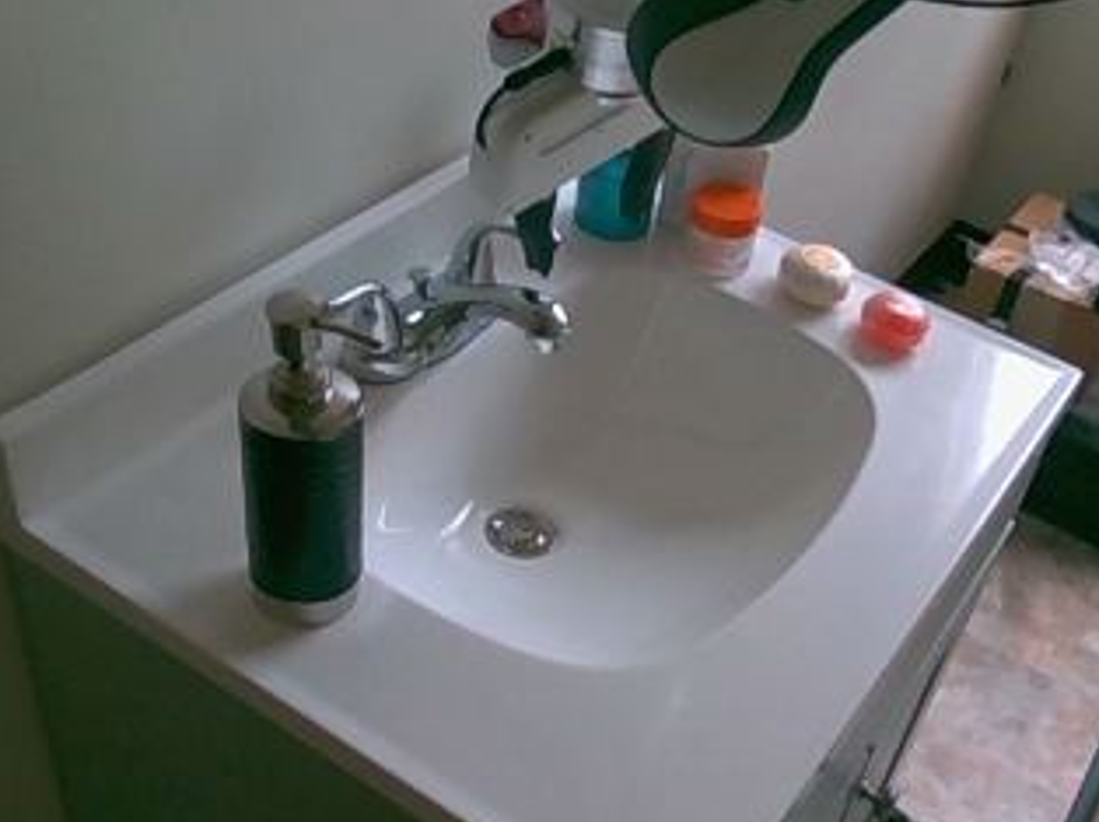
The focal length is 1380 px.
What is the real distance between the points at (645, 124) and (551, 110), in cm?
10.2
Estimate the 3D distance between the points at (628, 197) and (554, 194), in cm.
11.0
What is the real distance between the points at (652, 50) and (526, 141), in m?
0.157
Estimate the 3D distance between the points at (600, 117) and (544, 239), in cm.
10.1
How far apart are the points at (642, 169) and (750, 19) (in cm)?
31.3
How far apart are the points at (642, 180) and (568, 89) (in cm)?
15.5
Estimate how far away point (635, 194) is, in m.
0.988
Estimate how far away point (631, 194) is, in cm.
99.2
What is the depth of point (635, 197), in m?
0.991
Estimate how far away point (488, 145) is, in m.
0.831
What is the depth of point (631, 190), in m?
0.989
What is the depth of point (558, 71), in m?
0.822
